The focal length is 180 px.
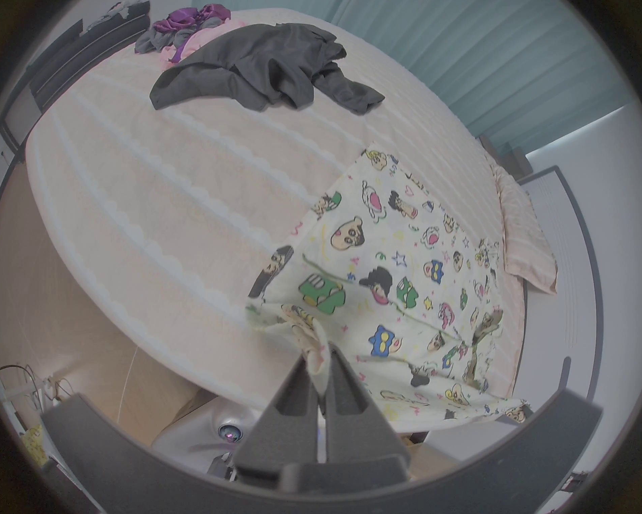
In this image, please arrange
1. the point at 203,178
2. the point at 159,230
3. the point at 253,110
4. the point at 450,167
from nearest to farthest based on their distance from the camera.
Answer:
the point at 159,230 → the point at 203,178 → the point at 253,110 → the point at 450,167

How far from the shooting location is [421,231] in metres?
0.28

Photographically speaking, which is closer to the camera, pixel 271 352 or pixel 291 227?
pixel 271 352

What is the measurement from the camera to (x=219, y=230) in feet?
0.54

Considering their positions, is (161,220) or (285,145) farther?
(285,145)

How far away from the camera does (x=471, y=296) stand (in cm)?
30.9

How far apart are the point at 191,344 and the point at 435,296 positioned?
0.35 metres

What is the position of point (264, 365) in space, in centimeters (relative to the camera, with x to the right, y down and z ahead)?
(-5.7, 10.9, 15.5)

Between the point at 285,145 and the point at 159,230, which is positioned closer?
the point at 159,230

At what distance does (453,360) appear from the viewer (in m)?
0.25

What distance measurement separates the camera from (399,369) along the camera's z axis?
0.20 m

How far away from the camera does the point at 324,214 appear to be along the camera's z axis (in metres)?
0.21

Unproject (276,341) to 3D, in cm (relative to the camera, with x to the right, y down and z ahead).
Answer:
(-4.5, 8.5, 16.4)

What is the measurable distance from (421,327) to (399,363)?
6.3 cm

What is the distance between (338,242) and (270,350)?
0.14 m

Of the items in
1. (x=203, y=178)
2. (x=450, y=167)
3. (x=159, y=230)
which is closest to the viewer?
(x=159, y=230)

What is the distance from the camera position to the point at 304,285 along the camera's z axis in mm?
183

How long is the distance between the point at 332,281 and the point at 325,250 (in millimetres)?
36

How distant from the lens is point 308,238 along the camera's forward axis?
0.646 ft

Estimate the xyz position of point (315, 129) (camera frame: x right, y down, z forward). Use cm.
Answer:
(-0.8, -20.2, 23.9)

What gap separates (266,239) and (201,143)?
159 mm

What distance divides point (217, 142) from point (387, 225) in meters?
0.26

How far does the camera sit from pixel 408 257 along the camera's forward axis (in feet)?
0.83
